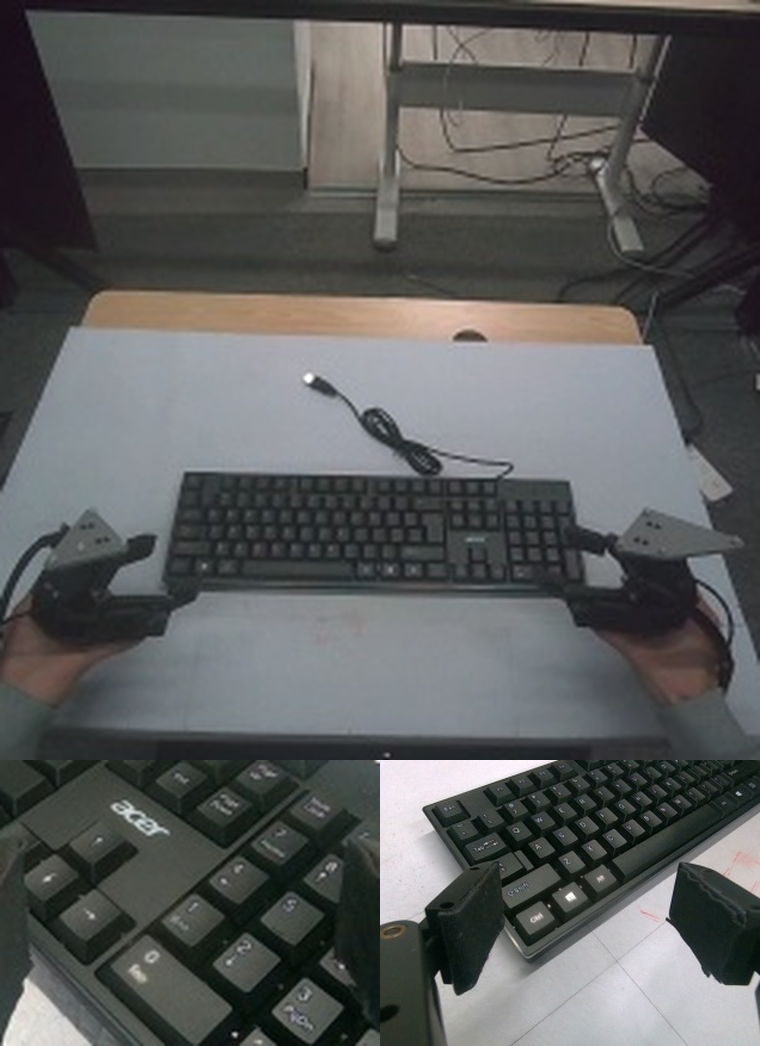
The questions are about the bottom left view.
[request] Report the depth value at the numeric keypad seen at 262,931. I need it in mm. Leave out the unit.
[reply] 165
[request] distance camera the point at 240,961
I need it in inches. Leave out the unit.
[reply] 6.2
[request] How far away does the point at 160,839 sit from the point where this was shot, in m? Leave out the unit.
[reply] 0.187
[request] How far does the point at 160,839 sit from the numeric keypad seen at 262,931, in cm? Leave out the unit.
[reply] 4.6
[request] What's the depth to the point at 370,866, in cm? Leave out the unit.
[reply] 9.3
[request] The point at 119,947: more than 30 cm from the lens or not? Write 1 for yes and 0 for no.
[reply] 0
